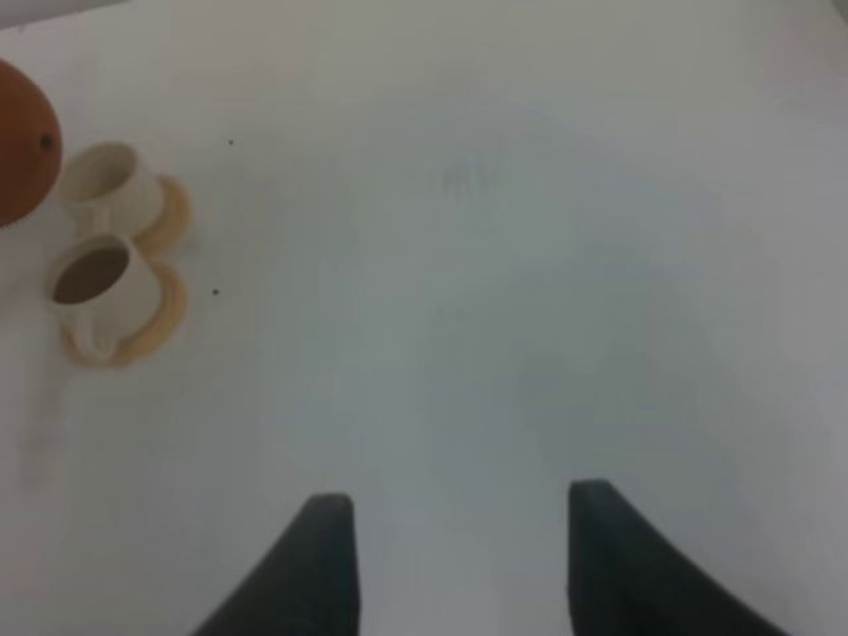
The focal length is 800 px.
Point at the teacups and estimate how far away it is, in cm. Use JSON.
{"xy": [100, 284], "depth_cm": 47.6}
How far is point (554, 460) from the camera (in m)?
0.40
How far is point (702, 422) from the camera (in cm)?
39.7
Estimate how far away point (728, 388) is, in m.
0.41
